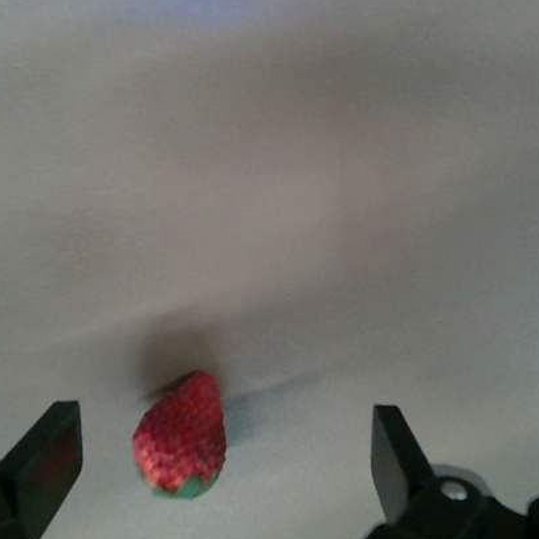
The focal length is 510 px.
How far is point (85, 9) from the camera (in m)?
0.13
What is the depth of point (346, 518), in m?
0.22
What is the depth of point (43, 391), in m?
0.18
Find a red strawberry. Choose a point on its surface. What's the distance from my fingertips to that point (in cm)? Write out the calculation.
Where the fingertips would meet: at (231, 416), depth ~ 16.4 cm
Red strawberry: at (178, 439), depth ~ 16.6 cm
Ahead = object depth - fingertip depth = 16.6 - 16.4 = 0.2 cm
Right of the fingertips ~ -1.8 cm
Down from the fingertips ~ 0.8 cm
Total distance = sqrt(ahead**2 + right**2 + down**2) = sqrt(0.2**2 + (-1.8)**2 + 0.8**2) = 2.0 cm
